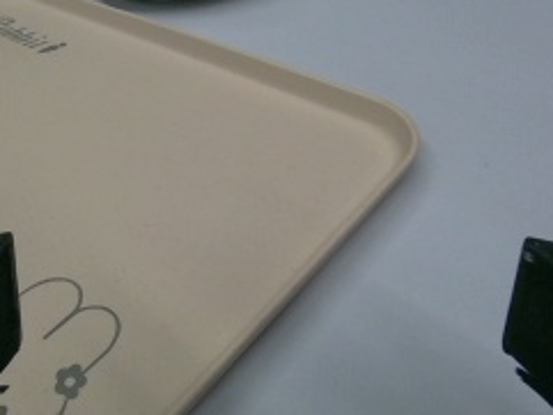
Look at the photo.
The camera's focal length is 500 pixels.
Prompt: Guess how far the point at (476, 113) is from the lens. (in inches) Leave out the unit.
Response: 10.4

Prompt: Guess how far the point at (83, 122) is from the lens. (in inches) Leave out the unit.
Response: 10.4

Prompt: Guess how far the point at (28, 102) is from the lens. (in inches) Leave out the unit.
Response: 11.0

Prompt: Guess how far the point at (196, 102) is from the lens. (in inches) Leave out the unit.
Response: 10.8

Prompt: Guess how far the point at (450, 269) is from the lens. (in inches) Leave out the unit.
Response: 7.8

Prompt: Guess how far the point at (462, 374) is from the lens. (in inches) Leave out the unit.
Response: 6.7

